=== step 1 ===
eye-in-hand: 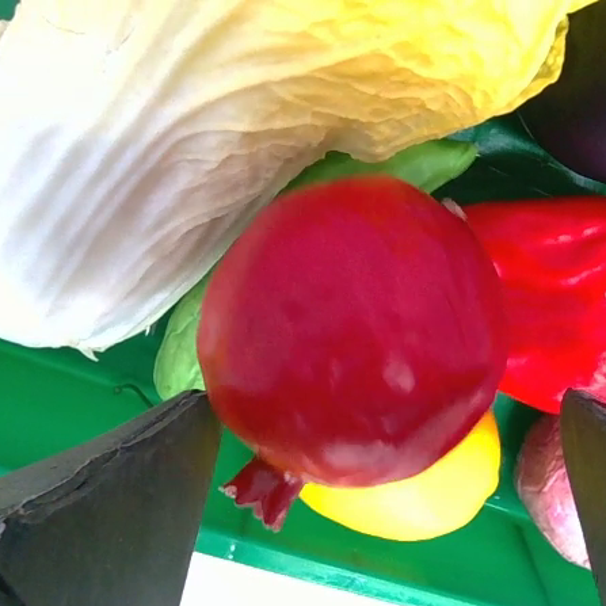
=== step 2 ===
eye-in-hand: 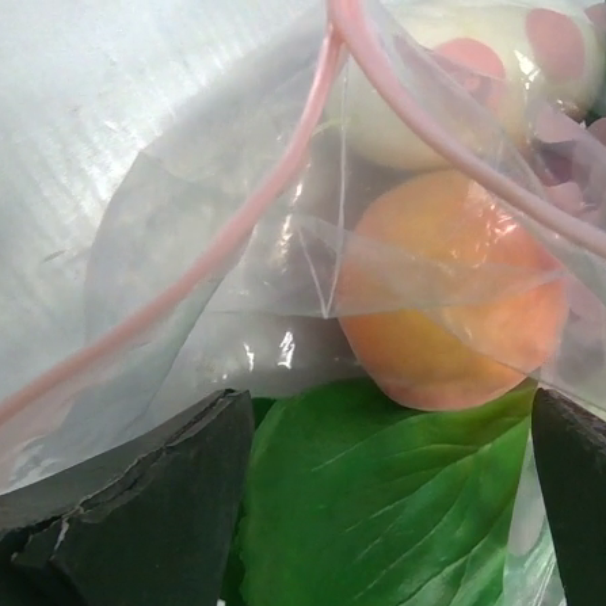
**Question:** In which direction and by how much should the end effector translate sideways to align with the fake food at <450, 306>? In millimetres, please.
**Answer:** 19 right

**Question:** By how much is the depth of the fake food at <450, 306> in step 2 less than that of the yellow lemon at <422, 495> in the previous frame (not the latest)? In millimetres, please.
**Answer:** 31

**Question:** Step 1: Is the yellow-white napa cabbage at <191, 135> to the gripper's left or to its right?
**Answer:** left

